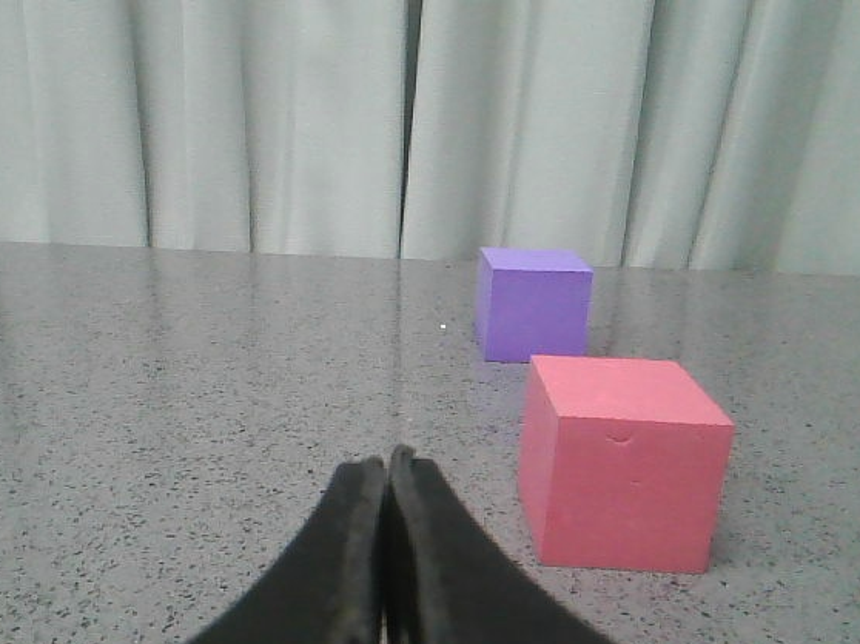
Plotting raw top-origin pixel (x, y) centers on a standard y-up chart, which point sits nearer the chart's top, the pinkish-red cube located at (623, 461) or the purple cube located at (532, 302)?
the pinkish-red cube
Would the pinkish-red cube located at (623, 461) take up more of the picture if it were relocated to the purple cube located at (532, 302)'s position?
no
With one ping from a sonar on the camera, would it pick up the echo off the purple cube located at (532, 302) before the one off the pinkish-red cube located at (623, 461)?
no
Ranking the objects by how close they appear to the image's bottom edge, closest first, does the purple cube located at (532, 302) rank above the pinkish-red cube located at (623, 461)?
no
